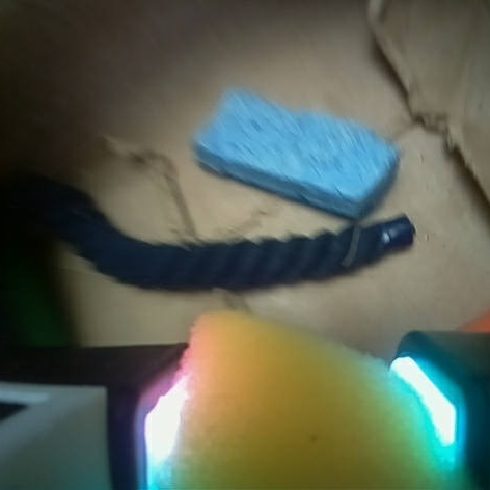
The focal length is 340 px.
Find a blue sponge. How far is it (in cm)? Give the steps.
Position in the image: (318, 160)
Opposite edges: (208, 123), (390, 182)
Span in the image = sqrt((390 - 208)^2 + (182 - 123)^2) = 191 px
Actual span: about 7.0 cm
Depth = focal length * actual span / span in the image = 340 * 7.0 / 191 = 12.5 cm
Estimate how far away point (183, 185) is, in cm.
14.3
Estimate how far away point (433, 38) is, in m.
0.133
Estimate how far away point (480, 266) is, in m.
0.129
